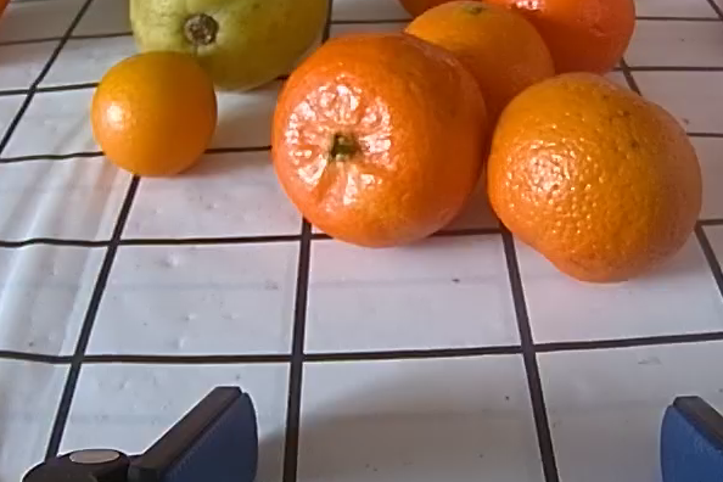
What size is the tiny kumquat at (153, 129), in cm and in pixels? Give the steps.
Real size ≈ 3.1 cm
Endpoints: (153, 52), (153, 177)
Size in pixels = 177 - 52 = 125 px
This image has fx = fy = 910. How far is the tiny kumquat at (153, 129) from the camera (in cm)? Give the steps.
Distance = focal length * real size / size in pixels = 910 * 3.1 / 125 = 22.6 cm
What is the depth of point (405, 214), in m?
0.193
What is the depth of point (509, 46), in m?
0.228
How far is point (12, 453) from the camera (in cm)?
15.8
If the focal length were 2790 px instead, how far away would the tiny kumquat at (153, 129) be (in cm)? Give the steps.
Distance = focal length * real size / size in pixels = 2790 * 3.1 / 125 = 69.2 cm
